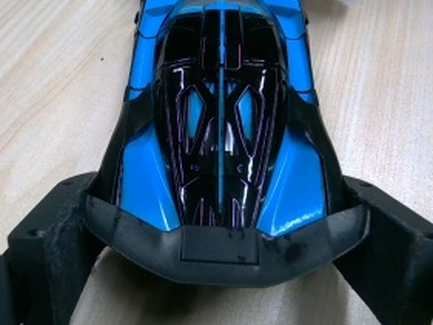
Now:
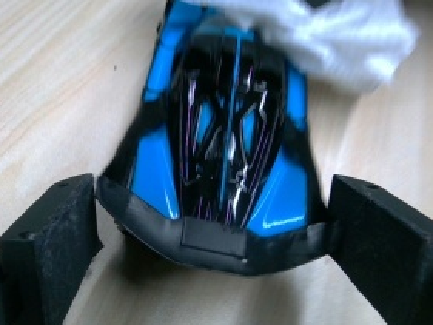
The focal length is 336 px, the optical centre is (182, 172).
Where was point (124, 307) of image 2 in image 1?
[117, 310]
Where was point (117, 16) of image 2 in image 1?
[103, 5]
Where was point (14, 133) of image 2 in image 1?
[3, 138]
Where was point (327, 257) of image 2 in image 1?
hidden
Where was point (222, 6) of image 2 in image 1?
out of view
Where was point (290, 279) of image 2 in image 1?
hidden
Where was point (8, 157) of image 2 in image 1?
out of view
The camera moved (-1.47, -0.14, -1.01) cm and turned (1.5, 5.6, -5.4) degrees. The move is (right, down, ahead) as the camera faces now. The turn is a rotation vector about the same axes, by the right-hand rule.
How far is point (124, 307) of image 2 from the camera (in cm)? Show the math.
Same point in image 1: (117, 310)
Lens distortion: small
Without the rotation = (117, 310) rotated by (-1.5, -5.6, 5.4) degrees = (68, 316)
Disparity in x = 68 - 124 = -56 px
Pixels from centre = 68 - 182 = -114 px
Depth = (focal length * move right - pixels from centre * move ahead) / disparity = (336 * (-1.47) - (-114) * (-1.01)) / (-56) = (-493.92 - 115.14) / (-56) = -609.06 / (-56) = 10.9 cm
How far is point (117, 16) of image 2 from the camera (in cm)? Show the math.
Same point in image 1: (103, 5)
Lens distortion: small
Without the rotation = (103, 5) rotated by (-1.5, -5.6, 5.4) degrees = (85, 3)
Disparity in x = 85 - 117 = -32 px
Pixels from centre = 85 - 182 = -97 px
Depth = (focal length * move right - pixels from centre * move ahead) / disparity = (336 * (-1.47) - (-97) * (-1.01)) / (-32) = (-493.92 - 97.97) / (-32) = -591.89 / (-32) = 18.5 cm
